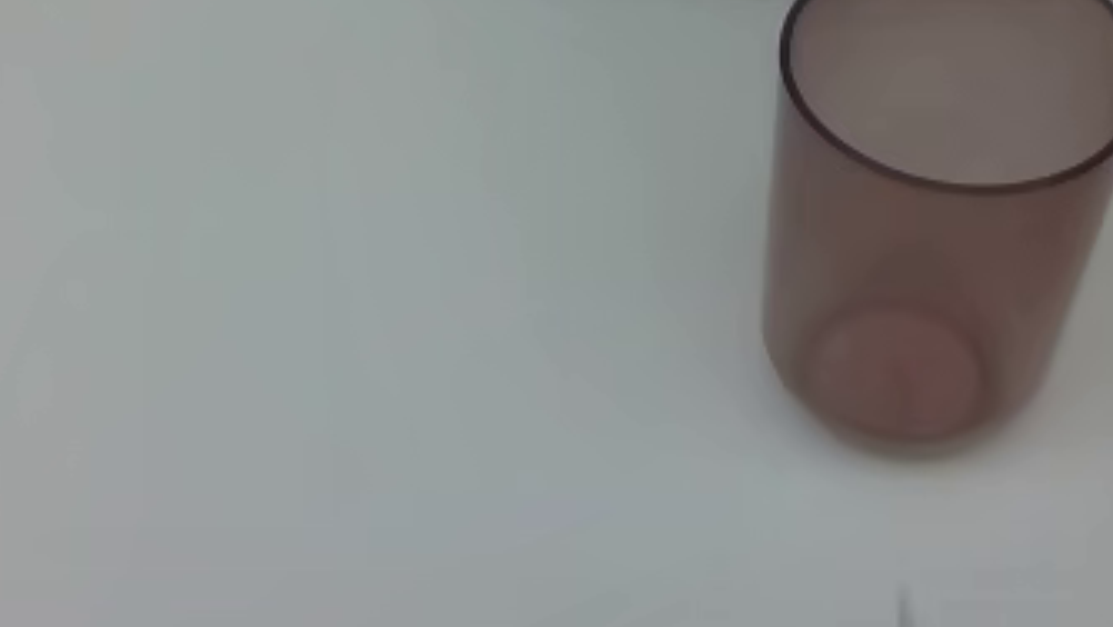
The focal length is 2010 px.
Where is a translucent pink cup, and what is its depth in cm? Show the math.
Position in the image: (964, 85)
Endpoints: (775, 186), (1104, 207)
Size in pixels = √((1104 − 775)² + (207 − 186)²) = 330 px
Real size ≈ 6.3 cm
Distance from the camera = focal length × real size ÷ size in pixels = 2010 × 6.3 ÷ 330 = 38.4 cm
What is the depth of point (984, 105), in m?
0.41
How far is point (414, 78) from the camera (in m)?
0.51
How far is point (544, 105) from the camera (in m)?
0.51
